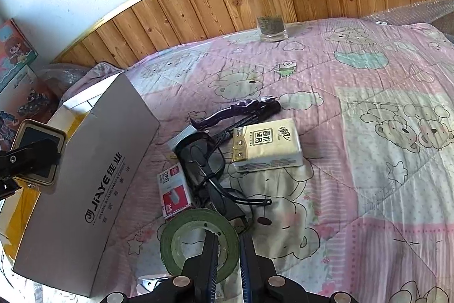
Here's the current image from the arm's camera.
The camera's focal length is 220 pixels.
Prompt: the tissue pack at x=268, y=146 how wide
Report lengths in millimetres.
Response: Best guess: 73 millimetres.

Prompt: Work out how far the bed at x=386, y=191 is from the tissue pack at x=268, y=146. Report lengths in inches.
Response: About 5.3 inches apart.

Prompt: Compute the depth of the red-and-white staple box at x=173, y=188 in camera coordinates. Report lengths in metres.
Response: Depth: 0.248 metres.

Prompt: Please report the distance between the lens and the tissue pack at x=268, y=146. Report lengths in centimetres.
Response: I'd estimate 22.1 centimetres.

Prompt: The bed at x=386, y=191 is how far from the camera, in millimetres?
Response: Estimated at 174 millimetres.

